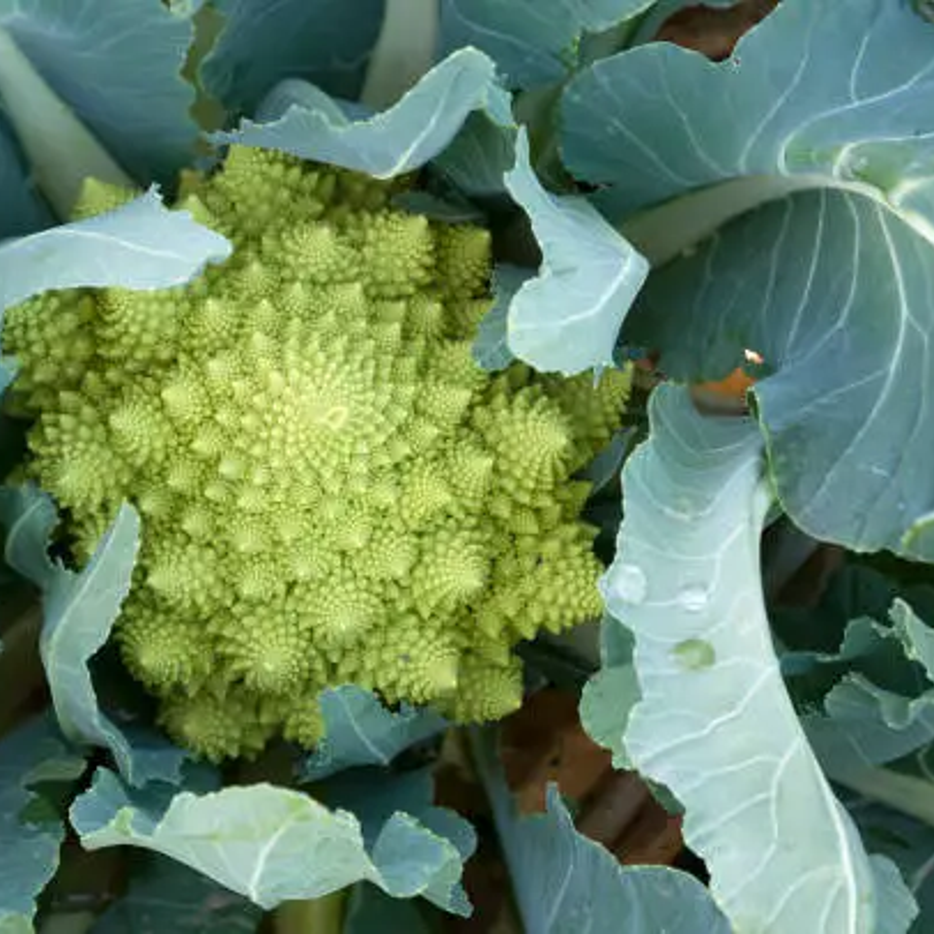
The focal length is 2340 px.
**Question:** For this image, is the leaf stem at (44, 125) less than 270 mm away from the camera? Answer yes or no.
**Answer:** No.

**Question:** For this image, is the fractal floret less than 280 mm away from the camera? Answer yes or no.
**Answer:** No.

**Question:** For this image, is the surface at (695, 748) less than 200 mm away from the camera? Answer yes or no.
**Answer:** No.

**Question:** For this image, is the blue-green leaf at (270, 843) less than 1000 mm away from the camera? Answer yes or no.
**Answer:** Yes.

**Question:** For this image, is the surface at (196, 636) less than 500 mm away from the camera? Answer yes or no.
**Answer:** No.

**Question:** For this image, is the surface at (330, 332) less than 1000 mm away from the camera? Answer yes or no.
**Answer:** Yes.

**Question:** how far away is the surface at (327, 261) from the camera in this shot
**Answer:** Around 618 mm.

**Question:** Measure how far the leaf stem at (44, 125) and the blue-green leaf at (270, 843) are from each other.
**Answer:** Around 215 mm.

